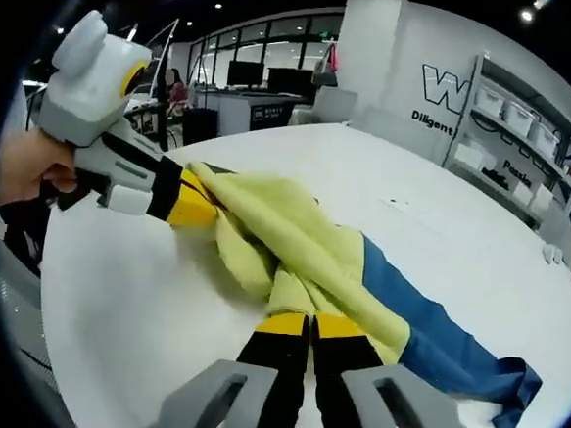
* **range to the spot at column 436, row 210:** 36.5cm
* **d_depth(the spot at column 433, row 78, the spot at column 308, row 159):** 105.0cm
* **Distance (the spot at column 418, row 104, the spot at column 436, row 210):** 226.2cm
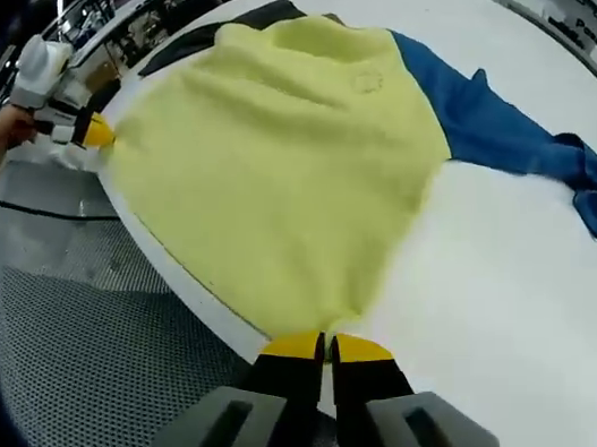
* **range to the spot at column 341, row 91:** 19.3cm
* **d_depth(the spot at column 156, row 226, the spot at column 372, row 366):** 10.4cm
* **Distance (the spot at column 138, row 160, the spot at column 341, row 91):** 21.5cm
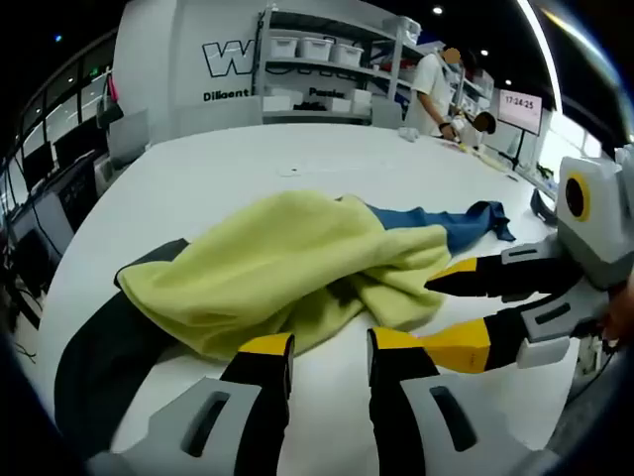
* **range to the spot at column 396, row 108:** 201.0cm
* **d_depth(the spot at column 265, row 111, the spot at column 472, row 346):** 154.3cm
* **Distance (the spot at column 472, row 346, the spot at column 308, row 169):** 39.3cm
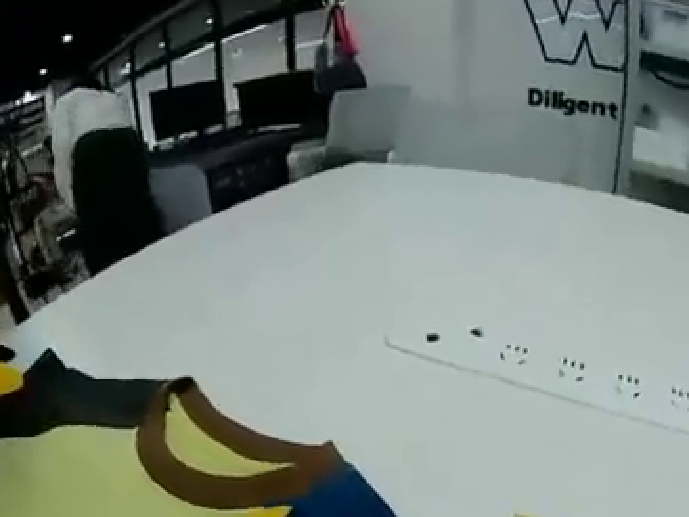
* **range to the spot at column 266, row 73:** 355.5cm
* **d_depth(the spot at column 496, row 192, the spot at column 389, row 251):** 21.5cm
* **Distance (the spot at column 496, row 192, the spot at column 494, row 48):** 193.2cm
